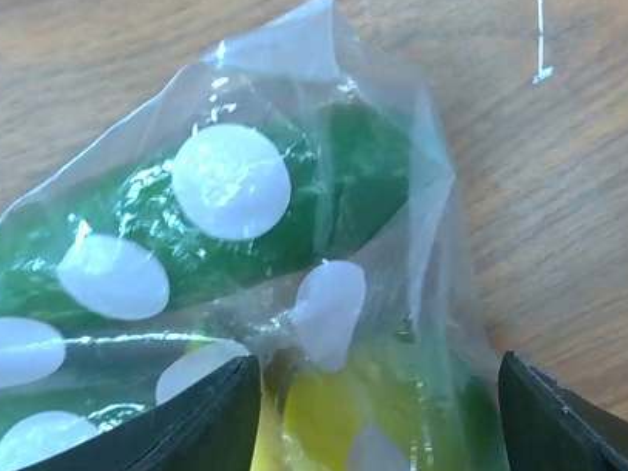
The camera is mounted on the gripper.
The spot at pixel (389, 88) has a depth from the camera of 17.3cm.
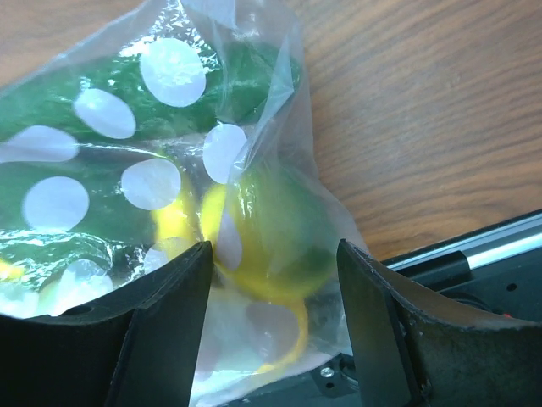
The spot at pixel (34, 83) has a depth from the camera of 17.8cm.
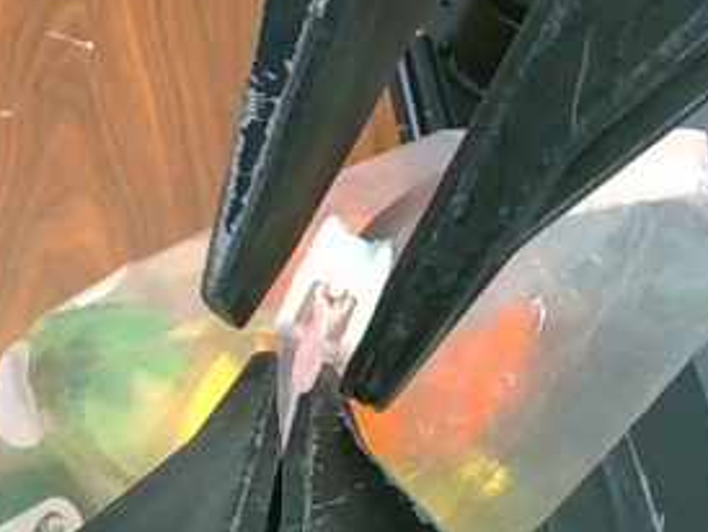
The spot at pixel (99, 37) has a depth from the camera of 52.9cm.
